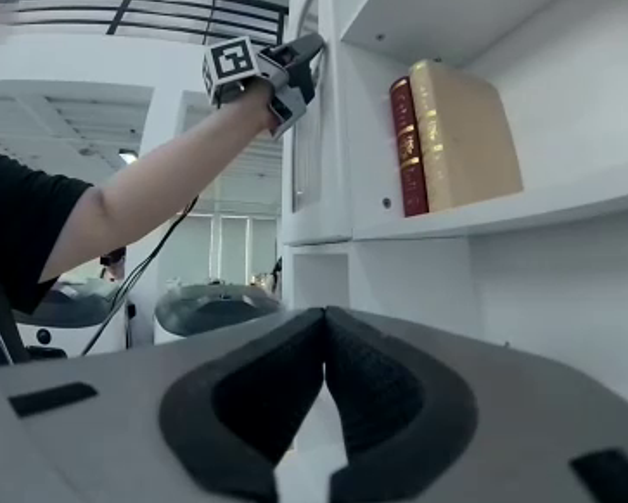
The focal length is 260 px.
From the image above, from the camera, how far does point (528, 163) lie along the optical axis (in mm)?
292

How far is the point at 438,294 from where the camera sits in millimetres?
365

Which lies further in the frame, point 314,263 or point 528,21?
point 314,263

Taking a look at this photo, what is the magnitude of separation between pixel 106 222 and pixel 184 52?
6.370 ft

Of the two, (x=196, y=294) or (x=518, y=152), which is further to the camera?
(x=196, y=294)

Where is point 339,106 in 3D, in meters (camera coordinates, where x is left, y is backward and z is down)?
(-0.035, -0.314, -0.195)

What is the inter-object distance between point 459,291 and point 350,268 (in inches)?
7.59

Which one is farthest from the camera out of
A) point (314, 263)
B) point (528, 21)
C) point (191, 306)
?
point (191, 306)

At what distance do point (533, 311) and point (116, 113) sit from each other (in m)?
3.271

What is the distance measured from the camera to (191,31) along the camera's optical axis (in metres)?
1.638

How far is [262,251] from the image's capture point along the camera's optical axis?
240.94 inches

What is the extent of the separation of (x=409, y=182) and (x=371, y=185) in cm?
5.1

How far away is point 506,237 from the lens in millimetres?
338

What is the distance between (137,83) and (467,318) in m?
2.142

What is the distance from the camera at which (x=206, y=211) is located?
213.64 inches

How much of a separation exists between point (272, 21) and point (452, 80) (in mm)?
2589

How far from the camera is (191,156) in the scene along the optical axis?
306mm

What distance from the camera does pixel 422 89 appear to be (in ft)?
0.915

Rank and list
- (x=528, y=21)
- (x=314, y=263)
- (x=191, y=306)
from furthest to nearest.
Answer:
(x=191, y=306), (x=314, y=263), (x=528, y=21)

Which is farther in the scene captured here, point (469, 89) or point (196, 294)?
point (196, 294)

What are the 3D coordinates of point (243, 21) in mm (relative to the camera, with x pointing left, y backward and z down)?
(729, -1843, -2156)

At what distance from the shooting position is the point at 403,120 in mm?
318

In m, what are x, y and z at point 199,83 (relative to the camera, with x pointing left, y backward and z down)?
(0.829, -1.500, -1.133)
